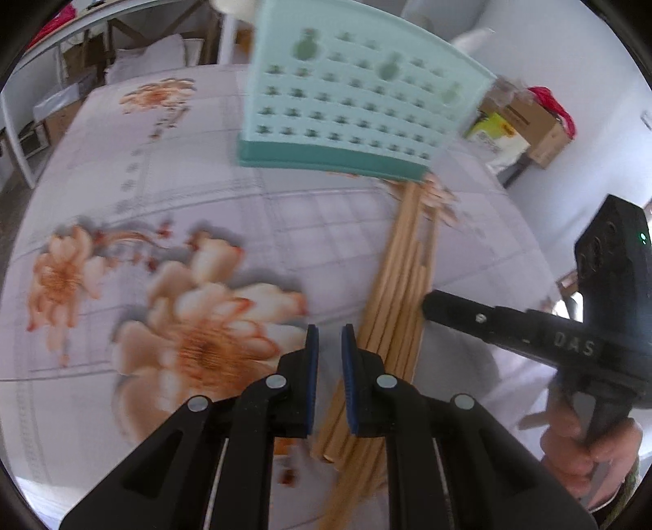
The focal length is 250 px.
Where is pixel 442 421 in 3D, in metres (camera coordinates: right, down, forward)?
(0.037, 0.046, 0.063)

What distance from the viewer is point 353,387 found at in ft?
0.249

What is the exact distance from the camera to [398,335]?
0.445ft

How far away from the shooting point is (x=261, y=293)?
132 millimetres

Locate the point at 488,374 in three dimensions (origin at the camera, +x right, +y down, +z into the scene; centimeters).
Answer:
(11.7, 7.2, 14.2)

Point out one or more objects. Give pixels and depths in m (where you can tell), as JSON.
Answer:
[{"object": "table", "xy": [183, 183], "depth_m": 0.153}, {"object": "white bench", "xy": [16, 151]}, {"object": "mint-green star-holed utensil holder", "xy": [346, 109], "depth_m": 0.152}]

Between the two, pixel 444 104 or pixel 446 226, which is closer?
pixel 444 104

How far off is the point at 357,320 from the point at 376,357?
0.159 feet

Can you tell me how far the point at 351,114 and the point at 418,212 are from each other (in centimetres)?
10.0

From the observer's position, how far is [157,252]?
124 mm

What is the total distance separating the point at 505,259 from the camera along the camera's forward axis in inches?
8.65

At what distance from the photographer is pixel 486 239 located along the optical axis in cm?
22.5

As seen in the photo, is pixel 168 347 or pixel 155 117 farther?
pixel 155 117

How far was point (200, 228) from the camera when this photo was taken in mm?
140

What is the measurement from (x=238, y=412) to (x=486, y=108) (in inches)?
60.67

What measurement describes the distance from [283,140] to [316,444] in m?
0.194

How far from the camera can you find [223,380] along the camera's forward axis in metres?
0.103
